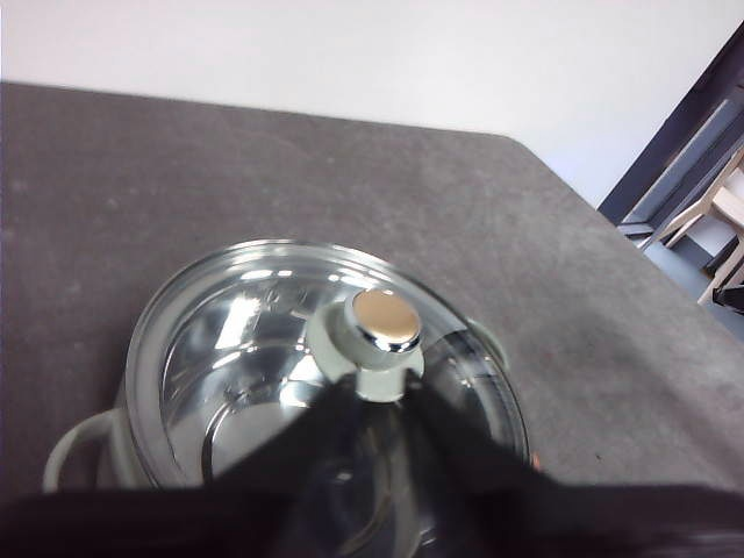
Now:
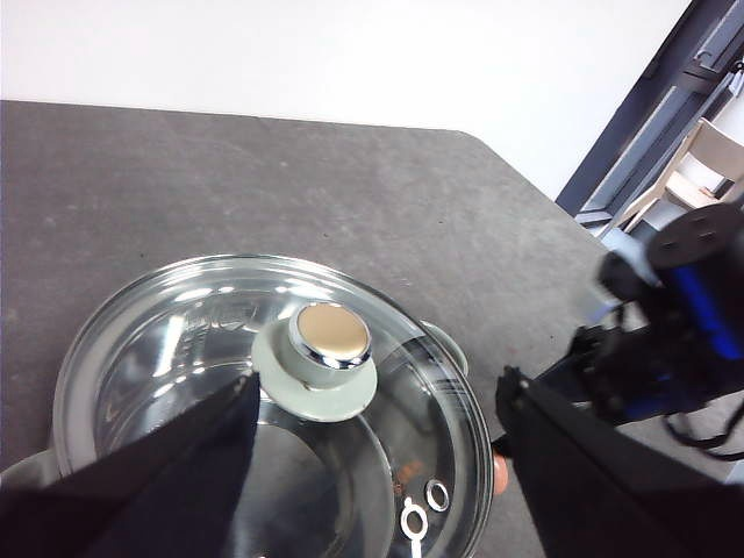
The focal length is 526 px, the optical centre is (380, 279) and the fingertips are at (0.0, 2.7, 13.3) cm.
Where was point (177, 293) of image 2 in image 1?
[239, 273]
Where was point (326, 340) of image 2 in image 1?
[380, 324]
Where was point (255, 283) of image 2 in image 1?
[310, 269]
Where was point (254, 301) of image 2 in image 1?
[304, 288]
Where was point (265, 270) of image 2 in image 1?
[319, 258]
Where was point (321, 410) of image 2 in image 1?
[371, 390]
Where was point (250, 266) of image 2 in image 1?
[306, 253]
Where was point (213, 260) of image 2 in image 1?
[272, 245]
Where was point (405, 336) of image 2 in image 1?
[447, 329]
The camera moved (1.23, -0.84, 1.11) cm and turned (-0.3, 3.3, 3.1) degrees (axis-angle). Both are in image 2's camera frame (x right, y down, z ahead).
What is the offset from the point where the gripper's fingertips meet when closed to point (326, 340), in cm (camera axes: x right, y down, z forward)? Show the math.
Match in image 1: (380, 324)
Lens distortion: small
Corrected for the turn = (380, 324) rotated by (0.3, -3.3, -3.1) degrees = (352, 322)
Parallax in x = 352 - 326 = 26 px
Pixels from centre = 352 - 380 = -28 px
Depth = (focal length · move right - pixels from centre · move ahead) / parallax = (526 · 1.23 - (-28) · 1.11) / 26 = (646.98 - (-31.08)) / 26 = 678.06 / 26 = 26.1 cm
Right of the camera = (x - centre x) · depth / focal length = (326 - 380) · 26.1 / 526 = -2.7 cm
Down from the camera = (y - centre y) · depth / focal length = (340 - 279) · 26.1 / 526 = 3.0 cm
Offset = (right, down, depth) - fingertips = (-2.7, 3.0, 26.1) - (0.0, 2.7, 13.3) = (-2.7, 0.3, 12.8) cm
Between the fingers? no
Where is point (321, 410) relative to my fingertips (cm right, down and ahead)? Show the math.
Match in image 1: (371, 390)
Lens distortion: small
Corrected for the turn = (371, 390) rotated by (0.3, -3.3, -3.1) degrees = (347, 389)
Parallax in x = 347 - 321 = 26 px
Pixels from centre = 347 - 380 = -33 px
Depth = (focal length · move right - pixels from centre · move ahead) / parallax = (526 · 1.23 - (-33) · 1.11) / 26 = (646.98 - (-36.63)) / 26 = 683.61 / 26 = 26.3 cm
Right of the camera = (x - centre x) · depth / focal length = (321 - 380) · 26.3 / 526 = -3.0 cm
Down from the camera = (y - centre y) · depth / focal length = (410 - 279) · 26.3 / 526 = 6.6 cm
Offset = (right, down, depth) - fingertips = (-3.0, 6.6, 26.3) - (0.0, 2.7, 13.3) = (-3.0, 3.9, 13.0) cm
Between the fingers? no
